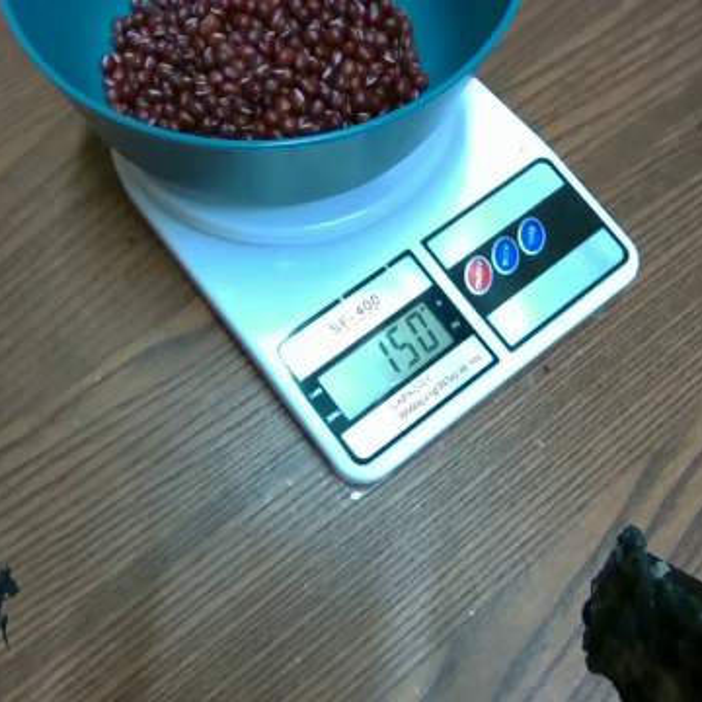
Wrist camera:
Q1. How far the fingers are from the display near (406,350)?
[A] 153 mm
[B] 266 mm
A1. A

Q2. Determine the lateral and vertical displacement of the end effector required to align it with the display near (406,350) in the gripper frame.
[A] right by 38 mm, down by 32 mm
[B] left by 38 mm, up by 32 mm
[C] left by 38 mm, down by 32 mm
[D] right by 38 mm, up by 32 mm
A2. A

